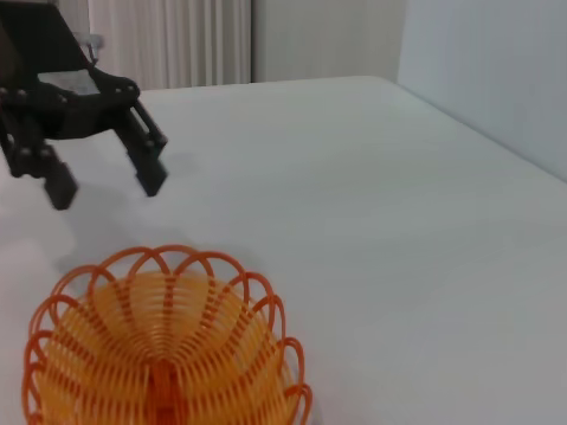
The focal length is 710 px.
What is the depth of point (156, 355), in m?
0.391
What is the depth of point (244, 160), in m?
0.658
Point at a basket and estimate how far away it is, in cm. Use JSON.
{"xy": [163, 345], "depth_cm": 39.9}
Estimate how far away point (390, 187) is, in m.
0.612
